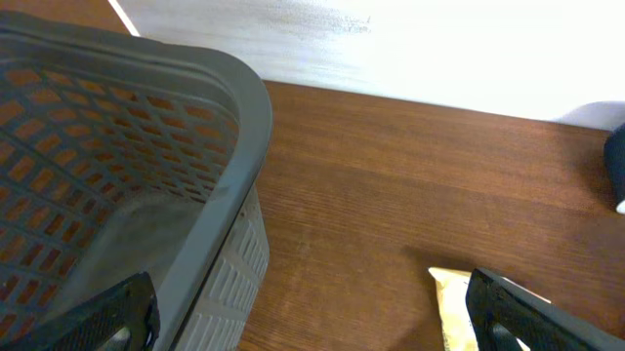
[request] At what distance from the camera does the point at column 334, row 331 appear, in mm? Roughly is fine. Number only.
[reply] 379
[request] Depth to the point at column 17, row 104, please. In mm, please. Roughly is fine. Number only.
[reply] 287
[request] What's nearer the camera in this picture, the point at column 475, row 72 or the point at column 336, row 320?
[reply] point at column 336, row 320
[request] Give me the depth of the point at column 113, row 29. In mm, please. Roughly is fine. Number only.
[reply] 546
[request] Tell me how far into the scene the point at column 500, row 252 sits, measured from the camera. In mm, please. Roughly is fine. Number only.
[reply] 411
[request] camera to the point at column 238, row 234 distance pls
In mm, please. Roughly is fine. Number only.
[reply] 243
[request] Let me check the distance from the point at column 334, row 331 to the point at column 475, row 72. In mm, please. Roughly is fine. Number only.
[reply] 409
